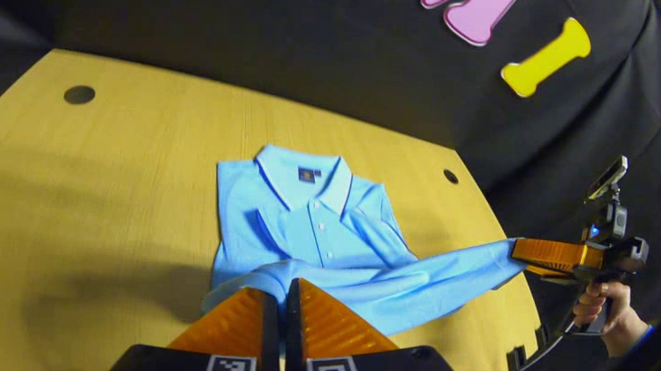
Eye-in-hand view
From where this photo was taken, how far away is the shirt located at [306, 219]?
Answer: 40.7 cm
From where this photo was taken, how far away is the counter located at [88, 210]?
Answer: 24.6 cm
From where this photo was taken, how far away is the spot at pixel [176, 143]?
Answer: 37.8 cm
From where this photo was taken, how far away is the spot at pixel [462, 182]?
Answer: 75.6 cm
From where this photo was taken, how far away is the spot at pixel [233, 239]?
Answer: 32.4 cm
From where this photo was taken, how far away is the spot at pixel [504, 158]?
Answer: 84.5 cm
